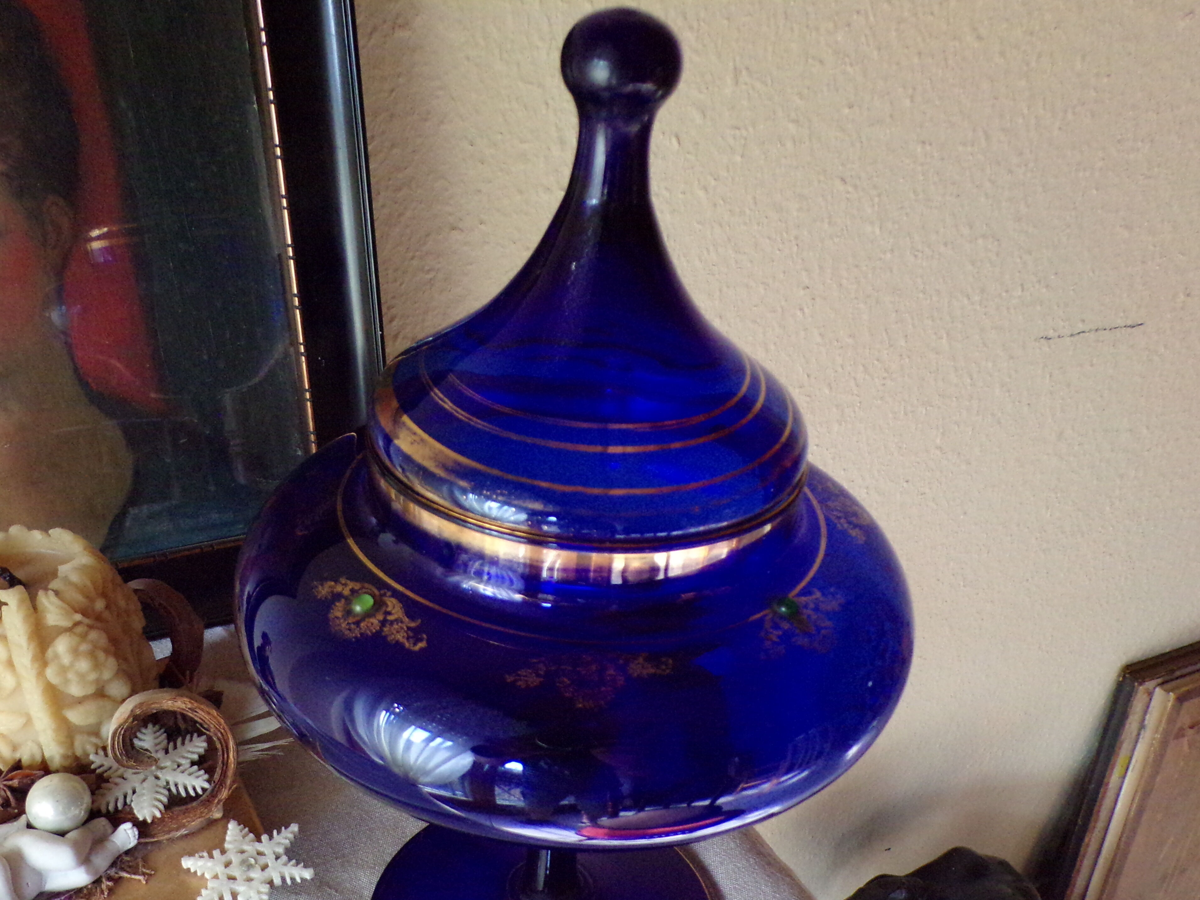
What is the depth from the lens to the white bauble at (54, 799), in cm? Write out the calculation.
Opposite edges: (24, 804), (91, 803)
Real span across the view ≈ 2.2 cm
Span in the image = √((91 − 24)² + (804 − 803)²) = 67 px
Focal length ≈ 1120 px
Distance = focal length × real span / span in the image = 1120 × 2.2 / 67 = 36.8 cm
